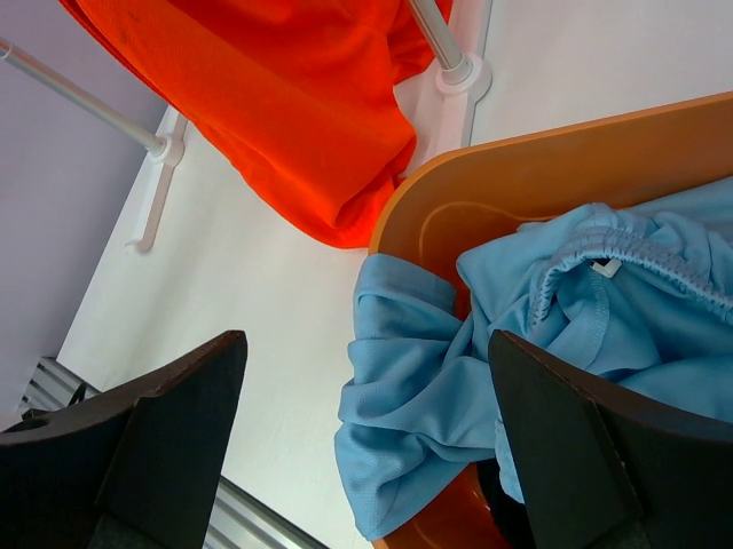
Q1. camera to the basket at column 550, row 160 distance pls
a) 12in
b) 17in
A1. a

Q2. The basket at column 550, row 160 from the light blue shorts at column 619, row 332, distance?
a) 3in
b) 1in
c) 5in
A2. c

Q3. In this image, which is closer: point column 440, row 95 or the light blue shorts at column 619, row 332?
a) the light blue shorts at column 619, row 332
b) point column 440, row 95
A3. a

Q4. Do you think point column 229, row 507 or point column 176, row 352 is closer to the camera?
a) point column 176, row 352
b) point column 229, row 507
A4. b

